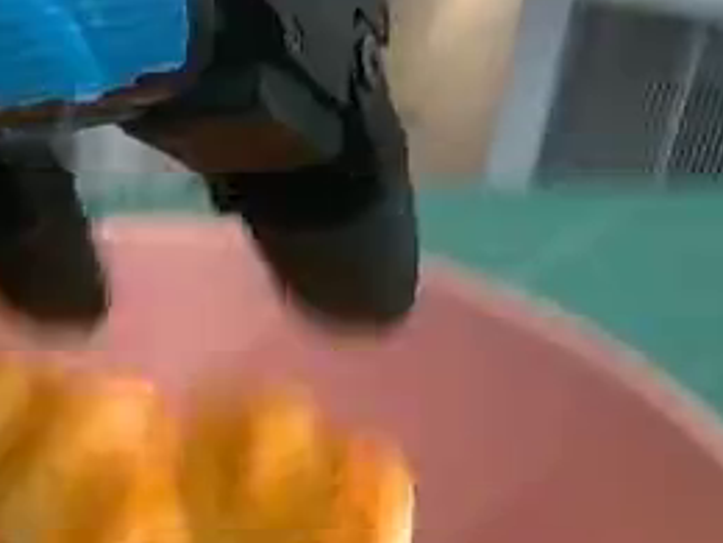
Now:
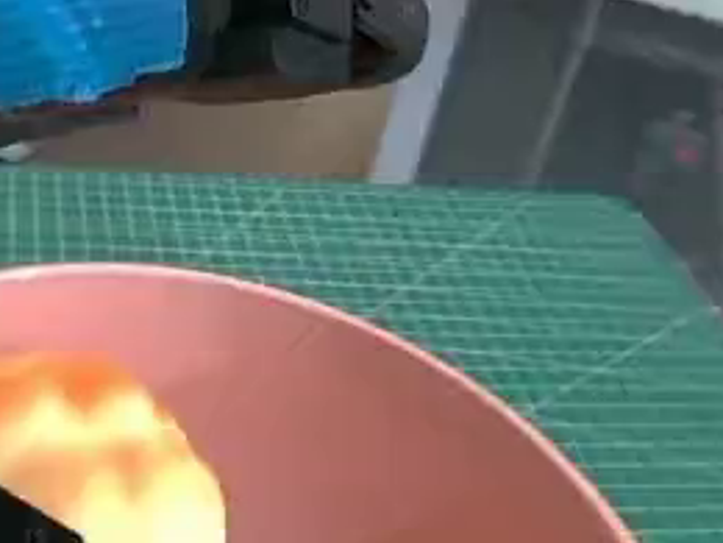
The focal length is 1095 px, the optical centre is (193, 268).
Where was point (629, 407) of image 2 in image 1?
out of view
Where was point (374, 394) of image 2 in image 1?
[475, 343]
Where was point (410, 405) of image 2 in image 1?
[516, 351]
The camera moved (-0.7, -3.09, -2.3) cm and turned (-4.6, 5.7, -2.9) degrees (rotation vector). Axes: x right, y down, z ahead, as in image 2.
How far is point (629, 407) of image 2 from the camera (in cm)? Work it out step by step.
In image 1: out of view, so can't triangulate
Depth by eye ~ 39.6 cm
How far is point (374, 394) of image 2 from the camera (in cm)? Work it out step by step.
In image 1: (475, 343)
Lens distortion: small
Corrected for the turn = (475, 343) rotated by (4.6, -5.7, 2.9) degrees = (359, 265)
Parallax in y = 265 - 394 = -129 px
Pixels from centre = 265 - 268 = -3 px
Depth = (focal length * move down - pixels from centre * move ahead) / parallax = (1095 * (-3.09) - (-3) * (-2.3)) / (-129) = (-3383.55 - 6.9) / (-129) = -3390.45 / (-129) = 26.3 cm
